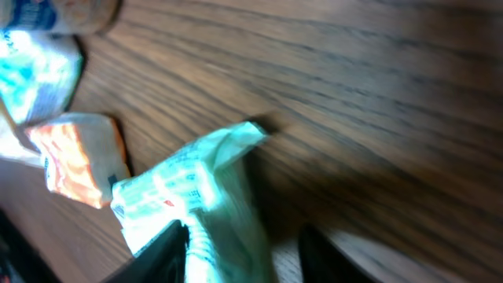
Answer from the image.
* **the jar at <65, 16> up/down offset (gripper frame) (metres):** up 0.074
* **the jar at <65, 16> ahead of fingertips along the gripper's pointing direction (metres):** 0.051
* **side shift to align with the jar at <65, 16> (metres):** left 0.081
